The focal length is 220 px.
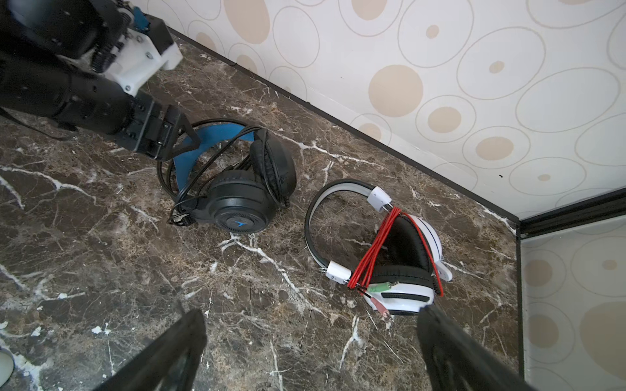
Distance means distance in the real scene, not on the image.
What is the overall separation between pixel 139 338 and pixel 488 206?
0.69m

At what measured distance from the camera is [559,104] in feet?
1.10

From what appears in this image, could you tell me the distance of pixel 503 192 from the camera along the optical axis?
19.44 inches

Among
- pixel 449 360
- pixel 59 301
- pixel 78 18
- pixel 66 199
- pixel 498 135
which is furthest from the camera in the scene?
pixel 498 135

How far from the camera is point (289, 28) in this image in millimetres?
430

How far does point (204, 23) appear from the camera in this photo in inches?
19.62

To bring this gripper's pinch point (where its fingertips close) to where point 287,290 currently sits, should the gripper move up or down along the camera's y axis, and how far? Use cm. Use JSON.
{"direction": "down", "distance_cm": 9.2}

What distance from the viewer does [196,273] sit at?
12.85 inches

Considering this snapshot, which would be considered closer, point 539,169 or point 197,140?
point 197,140

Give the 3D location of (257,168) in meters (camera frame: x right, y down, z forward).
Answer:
(-0.071, -0.029, 0.282)

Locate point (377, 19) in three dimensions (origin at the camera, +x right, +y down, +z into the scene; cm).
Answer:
(10.6, -26.5, 35.9)

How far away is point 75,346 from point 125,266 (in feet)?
0.30

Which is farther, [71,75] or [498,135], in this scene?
[498,135]

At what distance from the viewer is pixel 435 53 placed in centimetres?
35.9

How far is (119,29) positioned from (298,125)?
1.001ft

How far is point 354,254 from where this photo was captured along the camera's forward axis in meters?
0.39

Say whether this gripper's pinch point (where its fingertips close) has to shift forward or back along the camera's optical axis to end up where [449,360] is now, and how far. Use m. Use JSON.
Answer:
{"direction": "back", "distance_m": 0.020}

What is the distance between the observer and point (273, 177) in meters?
0.28

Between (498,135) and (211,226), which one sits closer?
(211,226)

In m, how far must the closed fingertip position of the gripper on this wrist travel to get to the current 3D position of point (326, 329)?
0.28

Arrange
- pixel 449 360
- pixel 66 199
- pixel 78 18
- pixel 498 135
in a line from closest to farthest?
pixel 449 360 → pixel 78 18 → pixel 66 199 → pixel 498 135

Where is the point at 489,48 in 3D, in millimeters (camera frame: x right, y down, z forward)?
(262, -200, 325)

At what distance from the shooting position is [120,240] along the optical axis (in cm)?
32.3

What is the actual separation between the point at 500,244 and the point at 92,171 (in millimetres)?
768

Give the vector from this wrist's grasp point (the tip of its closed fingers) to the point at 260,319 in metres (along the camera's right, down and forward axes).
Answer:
(-0.075, 0.122, 0.226)

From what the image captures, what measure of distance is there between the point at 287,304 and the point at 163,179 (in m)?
0.27

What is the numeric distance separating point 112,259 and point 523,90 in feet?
2.16
